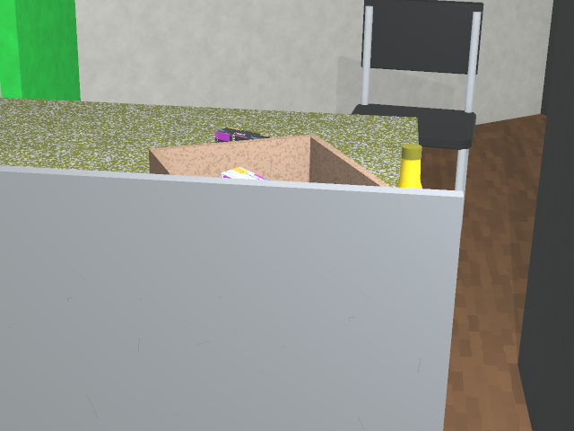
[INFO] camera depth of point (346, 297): 1.08 meters
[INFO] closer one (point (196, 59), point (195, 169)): Point (195, 169)
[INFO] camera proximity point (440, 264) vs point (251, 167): Point (440, 264)
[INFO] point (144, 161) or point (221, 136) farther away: Point (144, 161)
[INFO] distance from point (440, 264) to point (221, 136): 0.77 meters
